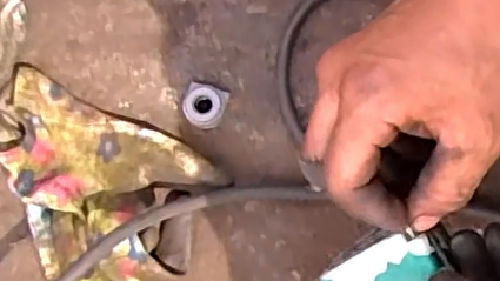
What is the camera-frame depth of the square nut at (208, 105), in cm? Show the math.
Edges: (211, 84), (195, 127)
Real size parallel to the image plane ~ 3.1 cm
Apparent size = sqrt((211 - 195)**2 + (127 - 84)**2) = 46 px
Focal length ~ 730 px
Distance = focal length * real size / apparent size = 730 * 3.1 / 46 = 49.2 cm
